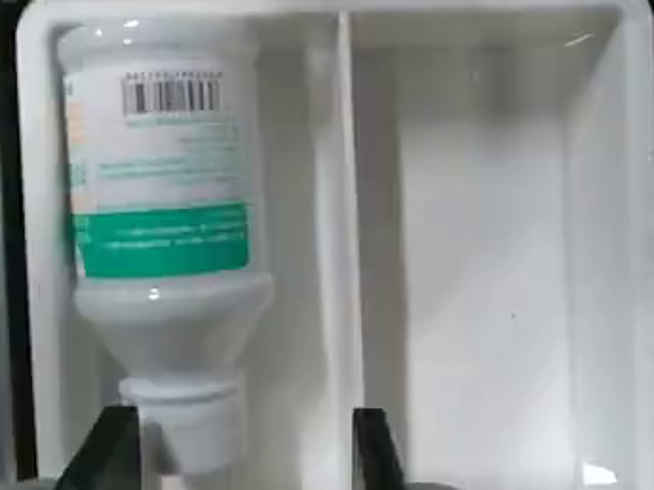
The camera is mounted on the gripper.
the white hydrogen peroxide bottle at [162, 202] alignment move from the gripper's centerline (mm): left: 18 / up: 51
